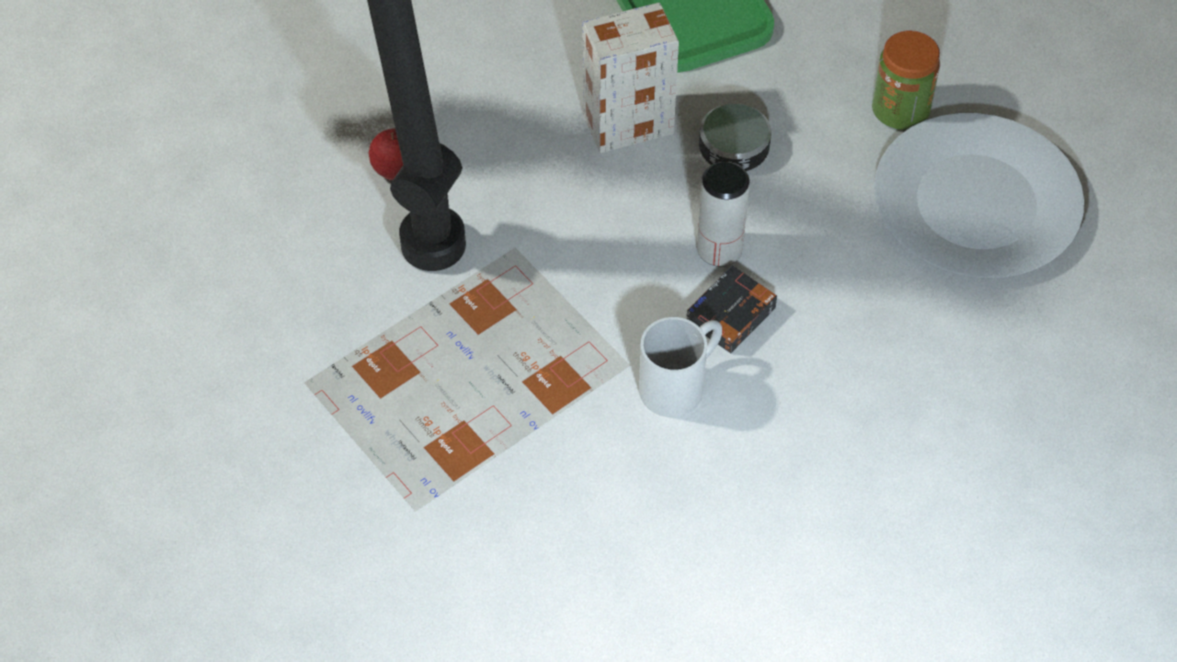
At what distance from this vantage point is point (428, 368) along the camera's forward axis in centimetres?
228.2

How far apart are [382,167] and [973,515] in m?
0.788

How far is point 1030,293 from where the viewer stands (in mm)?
2339

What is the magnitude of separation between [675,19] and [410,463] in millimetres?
711

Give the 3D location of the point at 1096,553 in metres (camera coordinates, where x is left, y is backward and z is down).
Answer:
(-0.534, -2.151, 0.235)

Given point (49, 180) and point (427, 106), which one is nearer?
point (427, 106)

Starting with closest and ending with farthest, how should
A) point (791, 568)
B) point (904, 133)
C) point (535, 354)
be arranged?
point (791, 568)
point (535, 354)
point (904, 133)

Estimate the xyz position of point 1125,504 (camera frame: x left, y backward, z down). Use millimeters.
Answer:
(-573, -2185, 185)

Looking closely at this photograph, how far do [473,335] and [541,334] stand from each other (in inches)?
3.02

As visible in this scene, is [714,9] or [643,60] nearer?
[643,60]

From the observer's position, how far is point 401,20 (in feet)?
6.711

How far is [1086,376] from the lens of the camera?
89.59 inches

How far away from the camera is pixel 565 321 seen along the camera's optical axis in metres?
2.317

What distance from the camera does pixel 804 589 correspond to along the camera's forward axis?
2.128 metres

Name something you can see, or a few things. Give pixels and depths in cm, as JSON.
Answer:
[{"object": "box", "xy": [629, 76], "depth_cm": 235.6}]

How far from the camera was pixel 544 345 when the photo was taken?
7.543 ft

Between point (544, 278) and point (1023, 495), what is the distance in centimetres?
59.0

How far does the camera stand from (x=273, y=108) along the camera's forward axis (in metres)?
2.494
